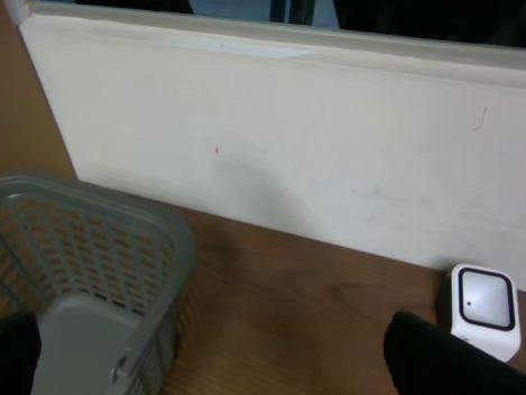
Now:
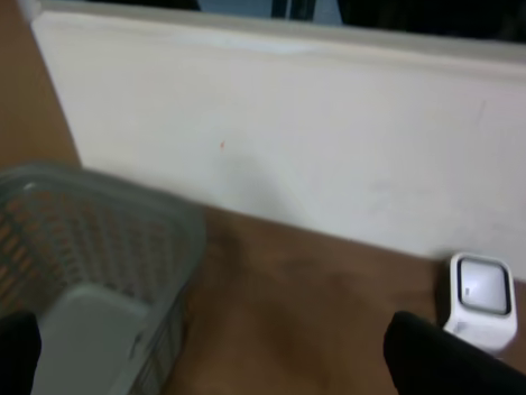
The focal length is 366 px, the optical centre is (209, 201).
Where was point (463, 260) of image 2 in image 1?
[465, 272]
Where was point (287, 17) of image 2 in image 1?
[286, 21]
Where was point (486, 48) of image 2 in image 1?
[489, 54]
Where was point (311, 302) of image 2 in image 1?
[308, 313]
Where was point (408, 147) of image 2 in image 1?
[408, 155]
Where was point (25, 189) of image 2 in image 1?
[9, 199]
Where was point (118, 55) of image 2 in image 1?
[109, 59]
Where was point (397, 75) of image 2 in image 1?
[397, 81]
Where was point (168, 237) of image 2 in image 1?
[158, 250]
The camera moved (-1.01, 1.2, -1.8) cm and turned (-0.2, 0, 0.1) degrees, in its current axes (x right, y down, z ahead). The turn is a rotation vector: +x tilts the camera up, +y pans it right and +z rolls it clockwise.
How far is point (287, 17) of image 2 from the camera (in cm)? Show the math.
Match in image 1: (286, 21)
Lens distortion: small
Without the rotation = (286, 21) rotated by (0.2, 0, -0.1) degrees = (286, 19)
Shift in y = 19 - 17 = 2 px, too small to triangulate
Depth by eye: about 52.8 cm
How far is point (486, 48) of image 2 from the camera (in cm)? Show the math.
Match in image 1: (489, 54)
Lens distortion: small
Without the rotation = (489, 54) rotated by (0.2, 0, -0.1) degrees = (489, 52)
Shift in y = 52 - 48 = 4 px, too small to triangulate
Depth by eye: about 45.9 cm
